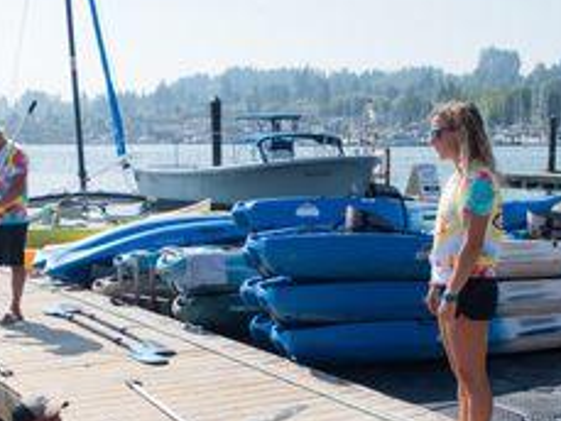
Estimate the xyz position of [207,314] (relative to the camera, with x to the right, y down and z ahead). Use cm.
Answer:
(-80, 113, 1080)

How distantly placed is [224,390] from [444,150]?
3287 millimetres

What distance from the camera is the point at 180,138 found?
2717 cm

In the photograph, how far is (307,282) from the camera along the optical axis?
878cm

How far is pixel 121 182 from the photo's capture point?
205 feet

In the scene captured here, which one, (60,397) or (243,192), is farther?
(243,192)

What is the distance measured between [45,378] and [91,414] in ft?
4.14

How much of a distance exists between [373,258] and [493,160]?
3740mm

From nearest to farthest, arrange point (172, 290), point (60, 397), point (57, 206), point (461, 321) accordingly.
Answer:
point (461, 321)
point (60, 397)
point (172, 290)
point (57, 206)

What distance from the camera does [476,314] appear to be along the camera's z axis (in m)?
5.21

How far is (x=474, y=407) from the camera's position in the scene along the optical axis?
5.36 metres

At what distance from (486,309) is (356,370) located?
3.97 meters

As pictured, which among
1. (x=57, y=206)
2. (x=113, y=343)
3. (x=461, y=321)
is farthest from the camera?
(x=57, y=206)

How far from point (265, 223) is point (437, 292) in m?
5.27

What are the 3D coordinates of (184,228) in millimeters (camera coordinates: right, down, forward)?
(-1227, 236, 12780)

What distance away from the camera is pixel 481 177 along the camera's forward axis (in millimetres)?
5129

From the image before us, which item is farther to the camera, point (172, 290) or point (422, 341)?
point (172, 290)

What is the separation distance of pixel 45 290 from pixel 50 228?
4385 mm

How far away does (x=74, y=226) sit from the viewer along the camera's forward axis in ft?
58.6

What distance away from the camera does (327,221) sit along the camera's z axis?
35.5 ft

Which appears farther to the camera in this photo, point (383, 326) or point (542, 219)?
point (542, 219)

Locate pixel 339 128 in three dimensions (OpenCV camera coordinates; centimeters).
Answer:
(169, -240, 3031)

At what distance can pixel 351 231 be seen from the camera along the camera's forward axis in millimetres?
9198
